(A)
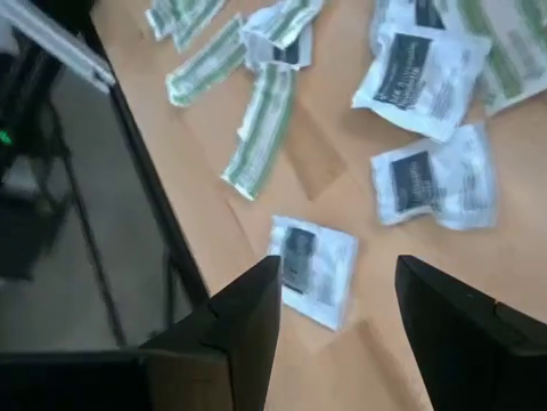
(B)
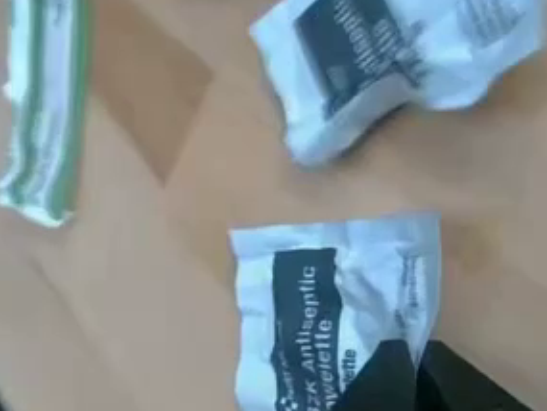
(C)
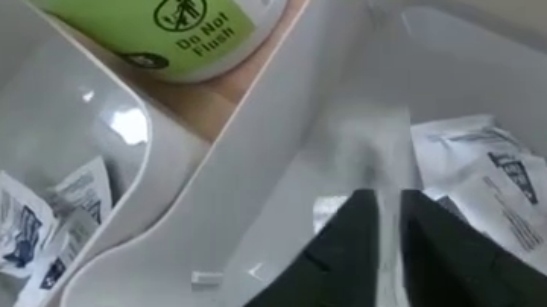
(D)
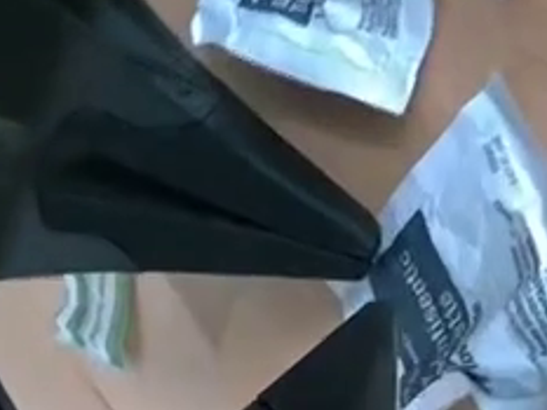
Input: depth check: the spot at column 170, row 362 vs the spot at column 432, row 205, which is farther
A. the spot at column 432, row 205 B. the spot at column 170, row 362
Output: B. the spot at column 170, row 362
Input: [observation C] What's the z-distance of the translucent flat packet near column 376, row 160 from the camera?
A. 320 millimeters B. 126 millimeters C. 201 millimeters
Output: C. 201 millimeters
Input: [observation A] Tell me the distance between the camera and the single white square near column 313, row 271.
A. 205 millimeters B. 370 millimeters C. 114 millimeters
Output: A. 205 millimeters
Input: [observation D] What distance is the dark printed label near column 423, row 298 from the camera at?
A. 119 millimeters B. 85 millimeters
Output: A. 119 millimeters
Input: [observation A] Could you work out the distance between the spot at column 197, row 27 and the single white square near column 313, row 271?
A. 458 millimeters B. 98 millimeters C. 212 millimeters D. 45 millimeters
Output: C. 212 millimeters
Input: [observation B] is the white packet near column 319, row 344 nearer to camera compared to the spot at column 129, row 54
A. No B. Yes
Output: B. Yes
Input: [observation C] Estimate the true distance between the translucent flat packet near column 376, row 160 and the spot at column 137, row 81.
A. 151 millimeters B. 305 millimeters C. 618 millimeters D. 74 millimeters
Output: A. 151 millimeters
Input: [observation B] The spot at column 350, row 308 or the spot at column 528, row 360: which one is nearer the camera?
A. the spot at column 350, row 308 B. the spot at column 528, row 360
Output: B. the spot at column 528, row 360
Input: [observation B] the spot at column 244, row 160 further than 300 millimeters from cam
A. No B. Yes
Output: A. No
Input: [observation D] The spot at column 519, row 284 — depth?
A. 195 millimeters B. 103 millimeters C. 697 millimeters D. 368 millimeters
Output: B. 103 millimeters
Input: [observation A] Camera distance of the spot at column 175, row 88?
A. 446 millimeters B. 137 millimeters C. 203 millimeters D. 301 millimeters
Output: D. 301 millimeters
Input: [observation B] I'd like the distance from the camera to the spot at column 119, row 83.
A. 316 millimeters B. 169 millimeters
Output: B. 169 millimeters
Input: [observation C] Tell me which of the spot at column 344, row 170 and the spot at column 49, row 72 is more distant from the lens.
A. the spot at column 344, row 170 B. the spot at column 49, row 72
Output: B. the spot at column 49, row 72
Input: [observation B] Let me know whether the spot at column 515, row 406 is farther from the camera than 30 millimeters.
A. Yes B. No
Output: A. Yes
